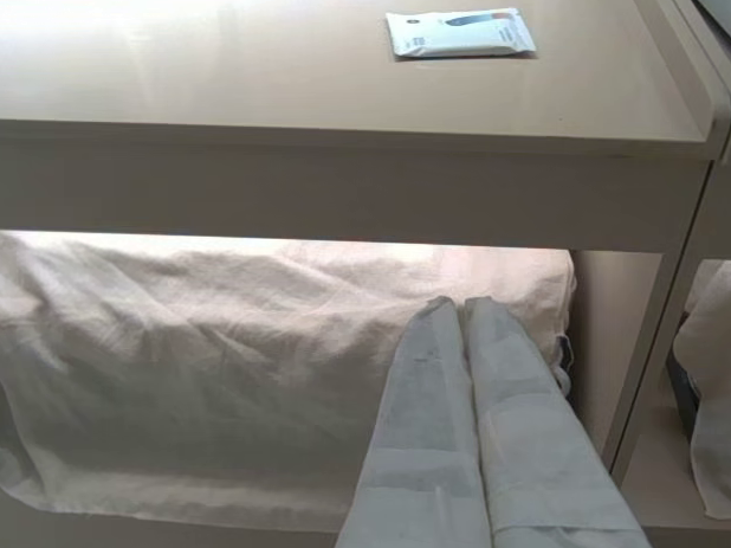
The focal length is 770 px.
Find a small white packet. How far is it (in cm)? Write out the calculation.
Pixel: (486, 31)
Endpoints: (391, 36), (527, 31)
Span in pixels = √((527 − 391)² + (36 − 31)²) = 136 px
True span ≈ 12.1 cm
Distance from the camera = focal length × true span / span in pixels = 770 × 12.1 / 136 = 68.5 cm
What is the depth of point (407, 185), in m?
0.593
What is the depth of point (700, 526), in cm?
91.7
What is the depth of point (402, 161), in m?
0.577
